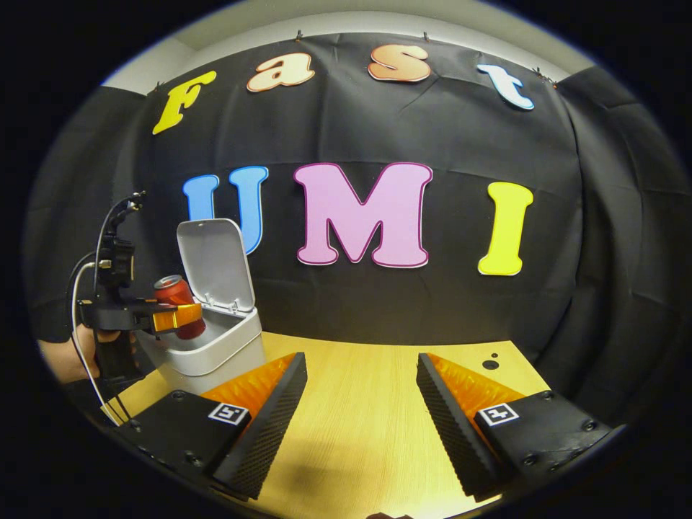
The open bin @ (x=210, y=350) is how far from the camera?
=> 27.8 cm
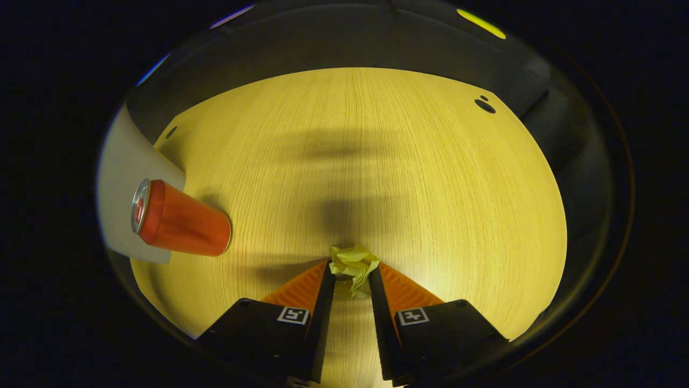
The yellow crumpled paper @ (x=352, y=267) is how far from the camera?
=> 12.4 cm
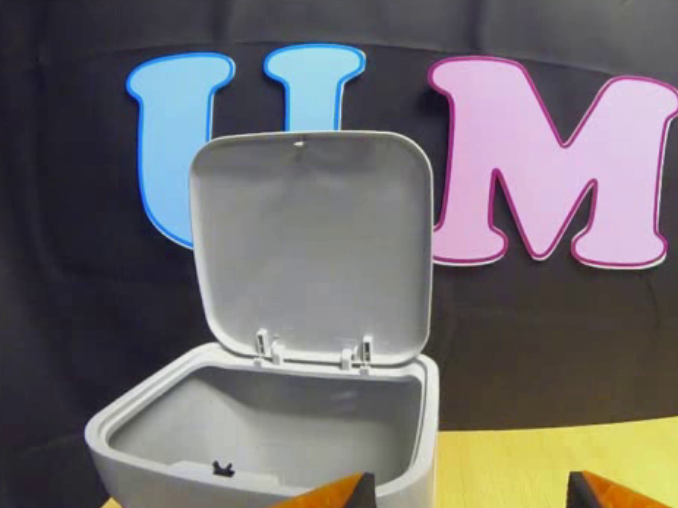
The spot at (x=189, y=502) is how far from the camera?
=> 19.6 cm
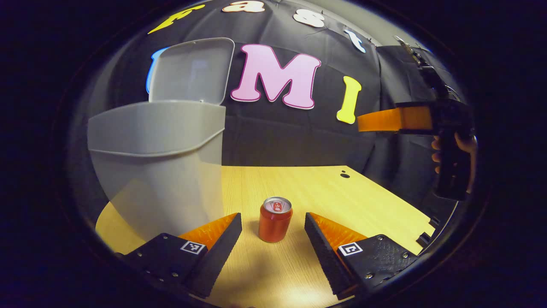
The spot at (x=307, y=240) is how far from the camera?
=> 25.5 cm
